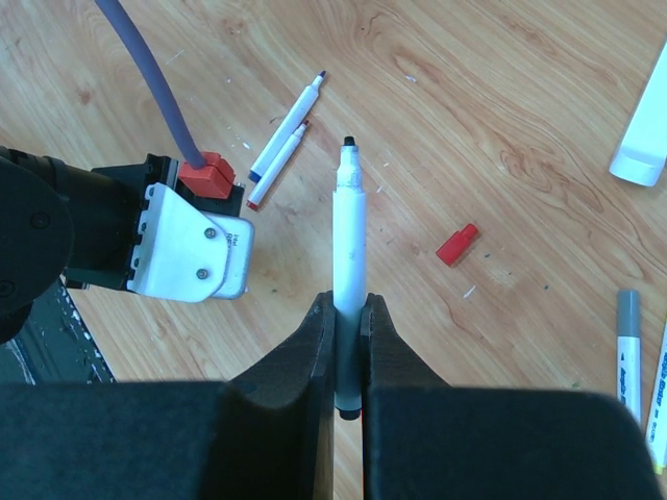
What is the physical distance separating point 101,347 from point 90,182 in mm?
203

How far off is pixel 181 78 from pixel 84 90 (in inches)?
4.43

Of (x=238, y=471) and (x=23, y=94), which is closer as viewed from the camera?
(x=238, y=471)

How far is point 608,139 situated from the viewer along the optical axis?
0.998ft

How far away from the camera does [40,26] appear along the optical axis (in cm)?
51.3

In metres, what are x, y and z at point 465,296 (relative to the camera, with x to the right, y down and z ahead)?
(0.095, 0.033, 0.315)

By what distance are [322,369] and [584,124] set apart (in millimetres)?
315

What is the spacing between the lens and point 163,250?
0.22 meters

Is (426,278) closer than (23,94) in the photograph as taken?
Yes

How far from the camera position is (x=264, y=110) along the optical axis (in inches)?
15.76

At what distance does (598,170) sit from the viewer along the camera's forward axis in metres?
0.30

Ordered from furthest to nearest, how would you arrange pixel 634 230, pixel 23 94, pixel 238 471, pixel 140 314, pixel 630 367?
pixel 23 94, pixel 140 314, pixel 634 230, pixel 630 367, pixel 238 471

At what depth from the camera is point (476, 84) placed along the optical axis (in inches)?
13.52

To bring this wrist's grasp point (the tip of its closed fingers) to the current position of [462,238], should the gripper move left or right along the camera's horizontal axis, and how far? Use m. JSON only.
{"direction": "right", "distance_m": 0.085}

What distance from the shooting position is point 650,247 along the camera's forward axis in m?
0.28

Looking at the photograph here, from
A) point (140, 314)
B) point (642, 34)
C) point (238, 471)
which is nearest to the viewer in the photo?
point (238, 471)

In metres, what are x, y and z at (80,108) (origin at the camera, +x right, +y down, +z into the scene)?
(-0.252, -0.142, 0.469)

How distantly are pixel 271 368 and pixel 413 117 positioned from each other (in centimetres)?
30.8

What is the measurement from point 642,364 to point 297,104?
0.32 metres

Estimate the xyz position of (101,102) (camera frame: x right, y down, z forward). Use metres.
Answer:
(-0.229, -0.146, 0.462)

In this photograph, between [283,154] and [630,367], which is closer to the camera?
[630,367]

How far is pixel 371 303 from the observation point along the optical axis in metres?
0.13

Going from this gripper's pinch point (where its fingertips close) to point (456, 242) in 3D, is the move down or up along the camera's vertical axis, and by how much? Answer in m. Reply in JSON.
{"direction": "up", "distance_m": 0.024}

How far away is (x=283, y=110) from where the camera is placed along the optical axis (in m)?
0.39

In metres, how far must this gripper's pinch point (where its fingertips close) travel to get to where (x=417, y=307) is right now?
0.18

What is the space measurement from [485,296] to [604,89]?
17.8cm

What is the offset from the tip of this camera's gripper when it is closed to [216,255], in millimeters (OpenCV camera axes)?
(-63, -16, 72)
